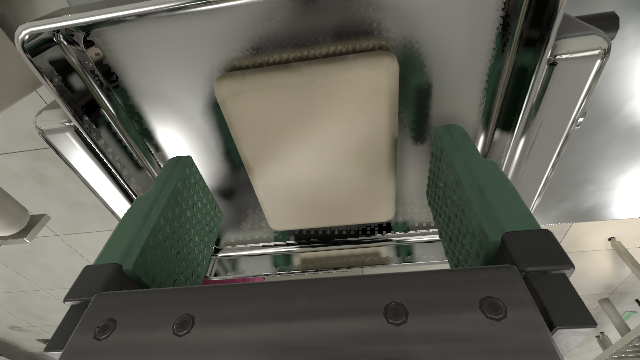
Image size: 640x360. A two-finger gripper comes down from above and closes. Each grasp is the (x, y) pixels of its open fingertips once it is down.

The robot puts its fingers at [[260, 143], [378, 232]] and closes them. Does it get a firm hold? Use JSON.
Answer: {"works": false, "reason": "finger_hits_object"}

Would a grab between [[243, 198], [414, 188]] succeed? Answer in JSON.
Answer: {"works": true}

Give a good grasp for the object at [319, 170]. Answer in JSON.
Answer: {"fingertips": [[226, 163], [419, 141]]}

